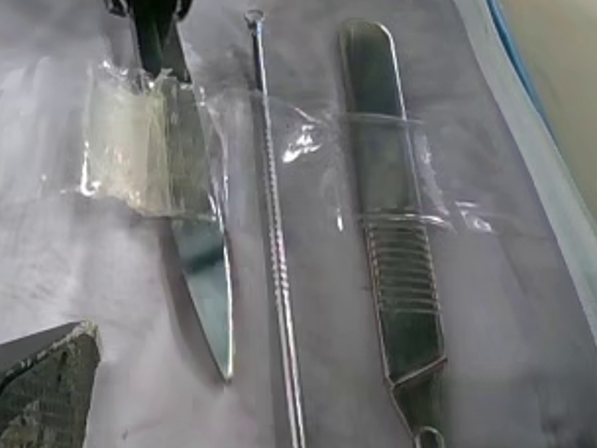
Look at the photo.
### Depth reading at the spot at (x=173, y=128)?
14.0 centimeters

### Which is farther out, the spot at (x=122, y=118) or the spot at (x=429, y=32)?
the spot at (x=429, y=32)

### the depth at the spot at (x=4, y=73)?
14.9 centimeters

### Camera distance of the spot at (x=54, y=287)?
11.2 centimeters

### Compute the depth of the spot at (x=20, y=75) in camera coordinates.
14.9 centimeters

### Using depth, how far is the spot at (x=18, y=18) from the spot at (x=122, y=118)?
4.3 centimeters

